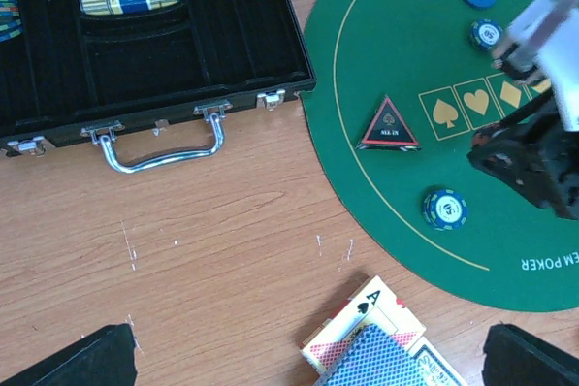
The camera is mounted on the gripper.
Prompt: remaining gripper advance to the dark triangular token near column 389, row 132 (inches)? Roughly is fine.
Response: 12 inches

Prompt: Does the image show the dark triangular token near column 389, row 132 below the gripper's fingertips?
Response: No

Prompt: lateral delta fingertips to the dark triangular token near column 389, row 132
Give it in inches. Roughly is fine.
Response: Right: 3 inches

